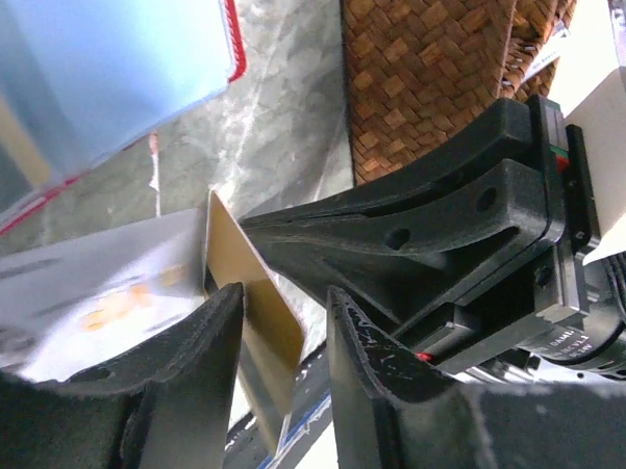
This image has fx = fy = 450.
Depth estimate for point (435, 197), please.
Roughly 156 millimetres
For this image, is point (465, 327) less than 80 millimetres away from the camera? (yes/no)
No
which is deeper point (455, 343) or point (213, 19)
Point (455, 343)
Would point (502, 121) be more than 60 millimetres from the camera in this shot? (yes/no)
Yes
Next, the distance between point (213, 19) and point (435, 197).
Roughly 92 millimetres
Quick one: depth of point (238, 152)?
Roughly 186 millimetres
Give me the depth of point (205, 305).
Roughly 119 millimetres
